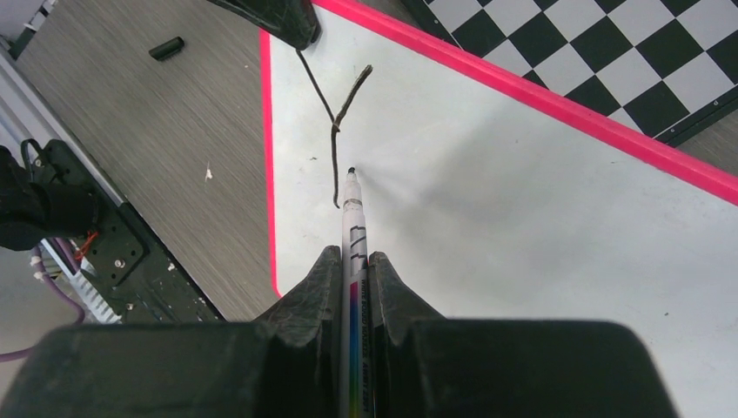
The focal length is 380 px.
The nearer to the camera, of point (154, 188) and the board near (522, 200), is the board near (522, 200).
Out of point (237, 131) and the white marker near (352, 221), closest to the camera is the white marker near (352, 221).
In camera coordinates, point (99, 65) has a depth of 466 millimeters.
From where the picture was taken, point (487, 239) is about 184 millimeters away.
